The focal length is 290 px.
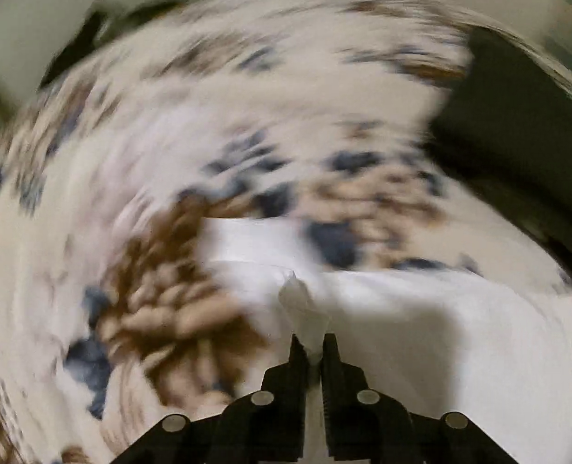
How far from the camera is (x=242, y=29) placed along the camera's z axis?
43.2cm

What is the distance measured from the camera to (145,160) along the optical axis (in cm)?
24.5

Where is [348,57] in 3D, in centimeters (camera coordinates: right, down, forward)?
(8.3, -25.7, 35.2)

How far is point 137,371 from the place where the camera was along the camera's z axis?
0.474ft

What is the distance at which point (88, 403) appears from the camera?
0.13 meters

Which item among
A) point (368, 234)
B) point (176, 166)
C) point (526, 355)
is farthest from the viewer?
point (176, 166)

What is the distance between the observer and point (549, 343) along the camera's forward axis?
111 millimetres

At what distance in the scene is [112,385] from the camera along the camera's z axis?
0.14 metres

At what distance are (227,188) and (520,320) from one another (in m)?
0.23

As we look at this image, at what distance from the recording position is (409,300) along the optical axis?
148 mm

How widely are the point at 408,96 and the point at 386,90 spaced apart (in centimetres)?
2.8

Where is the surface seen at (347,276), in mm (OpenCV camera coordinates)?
(37, 26, 165)

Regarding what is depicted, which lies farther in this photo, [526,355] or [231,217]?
[231,217]

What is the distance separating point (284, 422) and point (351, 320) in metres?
0.09

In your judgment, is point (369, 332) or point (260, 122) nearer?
point (369, 332)

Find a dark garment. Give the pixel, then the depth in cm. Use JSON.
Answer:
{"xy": [518, 136], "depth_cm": 17.5}

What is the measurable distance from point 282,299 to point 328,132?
0.17 metres

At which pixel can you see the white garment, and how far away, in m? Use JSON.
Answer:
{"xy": [402, 305], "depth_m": 0.147}

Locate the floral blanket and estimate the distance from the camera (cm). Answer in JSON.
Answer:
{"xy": [160, 248], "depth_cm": 19.0}

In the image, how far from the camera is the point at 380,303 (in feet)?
0.49
